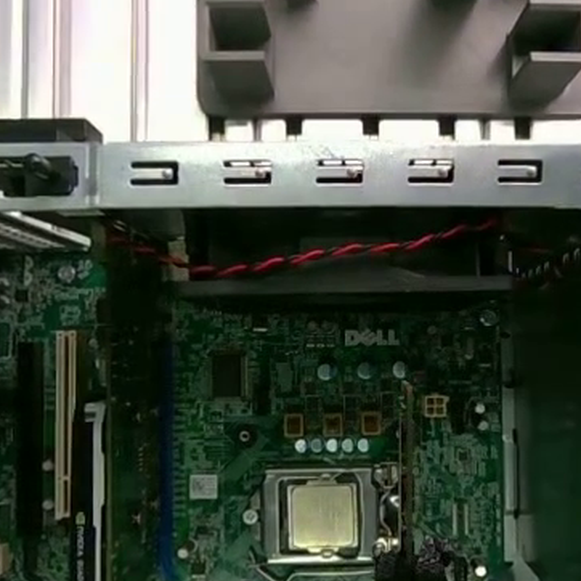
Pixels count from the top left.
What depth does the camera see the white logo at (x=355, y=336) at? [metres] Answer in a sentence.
Measured from the camera, the white logo at (x=355, y=336) is 0.307 metres away.
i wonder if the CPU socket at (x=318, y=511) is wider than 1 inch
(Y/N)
Y
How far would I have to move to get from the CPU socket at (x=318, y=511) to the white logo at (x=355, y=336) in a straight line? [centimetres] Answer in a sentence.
The white logo at (x=355, y=336) lies at a distance from the CPU socket at (x=318, y=511) of about 8.4 centimetres.
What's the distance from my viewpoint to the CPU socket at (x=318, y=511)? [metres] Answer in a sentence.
Relative to the camera, the CPU socket at (x=318, y=511) sits at a depth of 0.298 metres.
